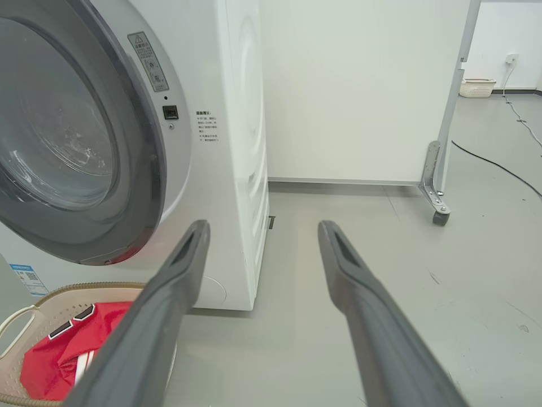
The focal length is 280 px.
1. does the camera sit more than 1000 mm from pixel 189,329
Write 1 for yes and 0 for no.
0
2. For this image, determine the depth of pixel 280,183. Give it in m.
Around 1.193 m.
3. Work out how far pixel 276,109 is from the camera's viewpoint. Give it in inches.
The camera is 36.9 in from pixel 276,109.
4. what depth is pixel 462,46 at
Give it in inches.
Close to 31.8 in.
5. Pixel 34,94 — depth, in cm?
Estimated at 42.5 cm.
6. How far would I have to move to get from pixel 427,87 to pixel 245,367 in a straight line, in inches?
35.6 in or so.
